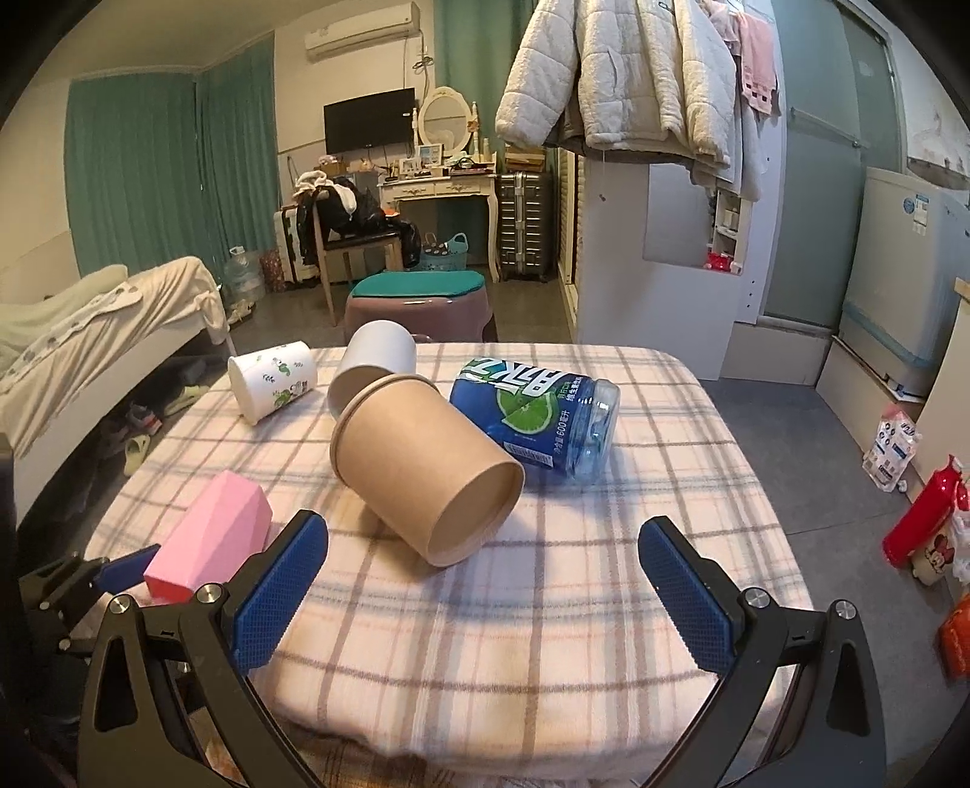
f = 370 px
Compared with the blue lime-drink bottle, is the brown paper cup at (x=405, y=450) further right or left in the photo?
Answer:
left
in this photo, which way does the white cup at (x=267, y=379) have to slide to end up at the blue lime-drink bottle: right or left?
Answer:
right
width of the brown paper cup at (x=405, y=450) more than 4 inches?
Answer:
No
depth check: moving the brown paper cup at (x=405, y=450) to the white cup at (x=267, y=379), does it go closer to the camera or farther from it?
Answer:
farther
